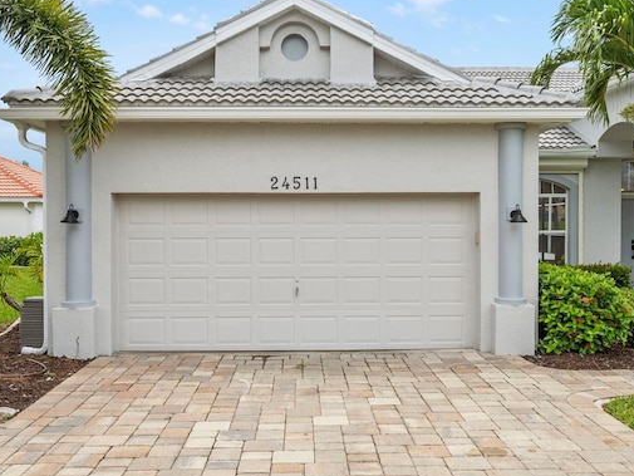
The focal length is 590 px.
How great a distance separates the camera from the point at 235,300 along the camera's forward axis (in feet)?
30.9

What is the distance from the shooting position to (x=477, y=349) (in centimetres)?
940

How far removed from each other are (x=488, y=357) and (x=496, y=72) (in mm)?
12223

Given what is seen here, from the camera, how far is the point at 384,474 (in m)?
4.91

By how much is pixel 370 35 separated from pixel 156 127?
3943 millimetres

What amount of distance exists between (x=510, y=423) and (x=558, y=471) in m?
1.16

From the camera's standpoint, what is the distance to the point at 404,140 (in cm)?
922

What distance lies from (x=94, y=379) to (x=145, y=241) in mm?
2396

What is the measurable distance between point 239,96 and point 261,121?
51 centimetres

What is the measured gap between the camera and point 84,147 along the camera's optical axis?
27.0 feet

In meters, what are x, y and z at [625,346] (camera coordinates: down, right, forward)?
(1.70, 4.88, 9.43)

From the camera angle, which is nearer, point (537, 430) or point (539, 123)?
point (537, 430)

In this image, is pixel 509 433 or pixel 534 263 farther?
pixel 534 263

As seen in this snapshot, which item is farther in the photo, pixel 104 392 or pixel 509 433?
pixel 104 392

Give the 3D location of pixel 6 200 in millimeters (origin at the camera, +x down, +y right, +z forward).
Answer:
(-1567, -12855, 24367)

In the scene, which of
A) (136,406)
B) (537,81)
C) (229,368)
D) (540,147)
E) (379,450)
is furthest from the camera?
(540,147)

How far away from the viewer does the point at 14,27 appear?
7.86m

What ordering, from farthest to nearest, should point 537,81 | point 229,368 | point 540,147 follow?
1. point 540,147
2. point 537,81
3. point 229,368

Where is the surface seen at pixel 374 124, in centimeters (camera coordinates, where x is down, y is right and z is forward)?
(-175, 89, 915)

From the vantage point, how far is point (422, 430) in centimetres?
595

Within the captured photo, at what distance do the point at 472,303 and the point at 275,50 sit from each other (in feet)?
17.8

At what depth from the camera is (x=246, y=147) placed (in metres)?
9.13

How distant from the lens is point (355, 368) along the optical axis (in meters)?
8.42
